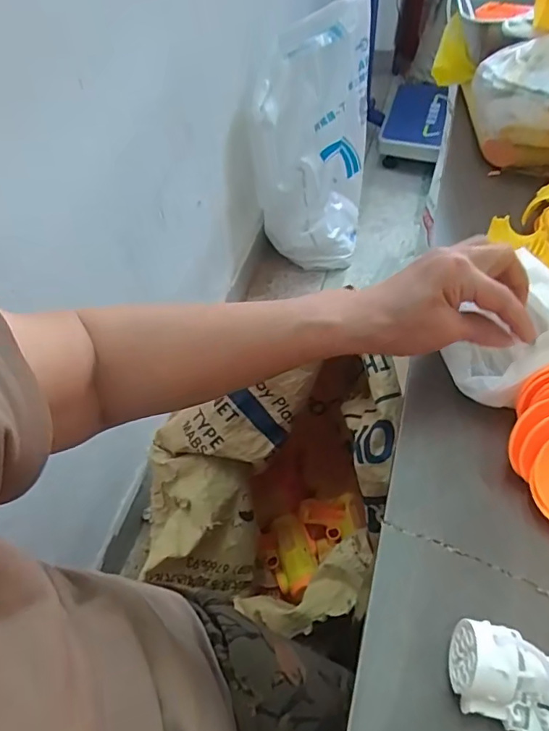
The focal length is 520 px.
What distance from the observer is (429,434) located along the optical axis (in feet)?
1.152

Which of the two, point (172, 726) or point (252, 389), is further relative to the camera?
point (252, 389)

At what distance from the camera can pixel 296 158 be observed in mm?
1301

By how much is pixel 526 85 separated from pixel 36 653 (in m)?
0.562

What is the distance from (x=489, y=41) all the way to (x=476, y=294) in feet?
1.311

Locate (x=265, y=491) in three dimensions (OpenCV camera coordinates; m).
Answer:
(-0.016, 0.235, 0.952)

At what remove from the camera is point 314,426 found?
3.131ft

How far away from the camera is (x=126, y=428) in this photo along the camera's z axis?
0.973 meters

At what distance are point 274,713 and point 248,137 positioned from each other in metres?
1.161

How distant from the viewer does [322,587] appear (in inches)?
22.95

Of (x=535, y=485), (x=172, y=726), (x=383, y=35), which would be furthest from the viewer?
(x=383, y=35)

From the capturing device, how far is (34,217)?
617 millimetres

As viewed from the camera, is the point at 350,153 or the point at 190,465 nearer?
the point at 190,465

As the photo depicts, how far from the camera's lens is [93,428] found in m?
0.360

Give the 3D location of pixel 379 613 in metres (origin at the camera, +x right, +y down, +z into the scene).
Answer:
(0.058, 0.138, 0.278)

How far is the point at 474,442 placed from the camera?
34.3 centimetres

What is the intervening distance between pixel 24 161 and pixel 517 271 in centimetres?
47.4

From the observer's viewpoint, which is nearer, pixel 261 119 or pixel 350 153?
pixel 261 119

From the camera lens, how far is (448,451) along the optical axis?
0.343m

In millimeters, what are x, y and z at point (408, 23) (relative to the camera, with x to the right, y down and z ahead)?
(516, -1302, 1997)

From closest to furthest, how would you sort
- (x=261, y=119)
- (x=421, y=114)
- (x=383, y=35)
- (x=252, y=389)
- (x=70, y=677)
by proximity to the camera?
1. (x=70, y=677)
2. (x=252, y=389)
3. (x=261, y=119)
4. (x=421, y=114)
5. (x=383, y=35)

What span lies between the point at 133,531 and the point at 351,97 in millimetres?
1165

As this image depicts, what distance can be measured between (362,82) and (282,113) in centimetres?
28.3
